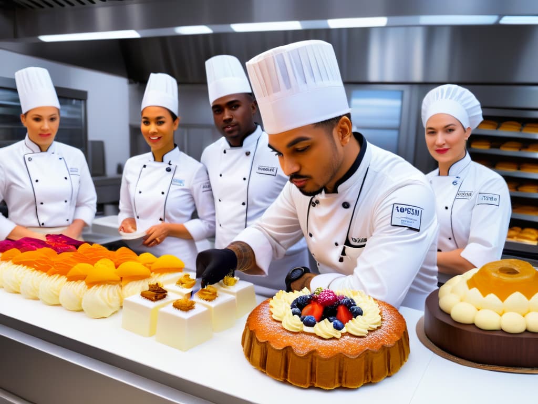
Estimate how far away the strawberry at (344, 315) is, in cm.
108.8
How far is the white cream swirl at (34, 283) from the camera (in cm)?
147.5
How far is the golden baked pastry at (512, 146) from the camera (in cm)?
338.5
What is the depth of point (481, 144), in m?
3.43
